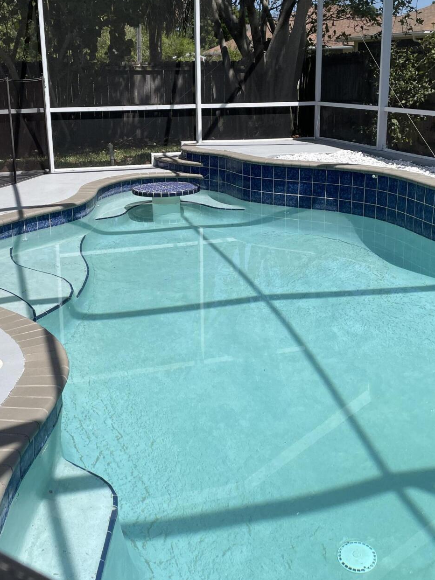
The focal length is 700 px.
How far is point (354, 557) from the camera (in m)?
3.573
